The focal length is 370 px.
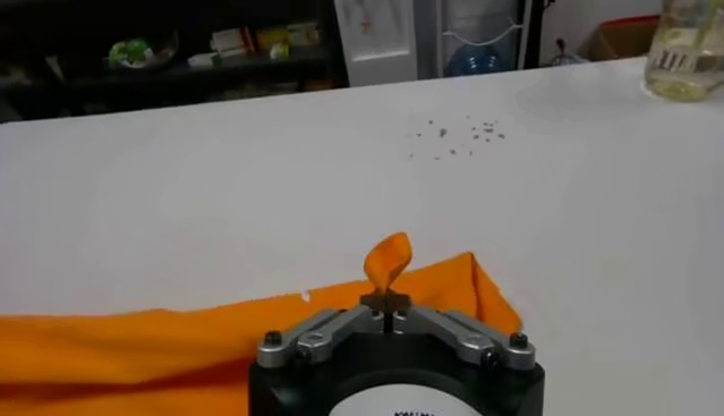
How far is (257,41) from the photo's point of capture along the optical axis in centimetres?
181.7

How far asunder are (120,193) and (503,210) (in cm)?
47.9

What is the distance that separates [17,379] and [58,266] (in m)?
0.151

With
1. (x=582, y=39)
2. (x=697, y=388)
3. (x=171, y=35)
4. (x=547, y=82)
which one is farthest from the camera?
(x=171, y=35)

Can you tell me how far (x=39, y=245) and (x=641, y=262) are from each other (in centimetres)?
63.2

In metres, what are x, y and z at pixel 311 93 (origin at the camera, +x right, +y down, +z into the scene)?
(-0.083, -0.187, 0.614)

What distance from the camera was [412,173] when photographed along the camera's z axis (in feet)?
1.405

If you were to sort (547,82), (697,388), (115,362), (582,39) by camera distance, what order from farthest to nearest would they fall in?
(582,39)
(547,82)
(115,362)
(697,388)

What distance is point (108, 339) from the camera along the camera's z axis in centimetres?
29.9

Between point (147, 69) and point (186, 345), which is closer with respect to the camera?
point (186, 345)

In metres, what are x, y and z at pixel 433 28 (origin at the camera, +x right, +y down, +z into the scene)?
(0.333, -0.833, 1.741)

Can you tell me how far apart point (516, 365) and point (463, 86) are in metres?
0.478

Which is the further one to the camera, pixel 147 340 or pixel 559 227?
pixel 559 227

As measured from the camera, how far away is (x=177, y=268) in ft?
1.248

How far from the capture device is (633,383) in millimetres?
239

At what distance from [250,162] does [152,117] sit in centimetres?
28.1

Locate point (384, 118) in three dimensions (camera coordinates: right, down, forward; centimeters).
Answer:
(3.2, -12.5, 52.3)

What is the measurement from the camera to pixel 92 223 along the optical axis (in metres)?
0.458

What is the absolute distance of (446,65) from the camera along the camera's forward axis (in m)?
1.687

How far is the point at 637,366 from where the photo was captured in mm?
246

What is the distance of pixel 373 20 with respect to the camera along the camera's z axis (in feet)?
4.803

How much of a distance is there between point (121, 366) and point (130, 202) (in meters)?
0.261

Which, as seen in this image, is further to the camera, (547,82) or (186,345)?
(547,82)
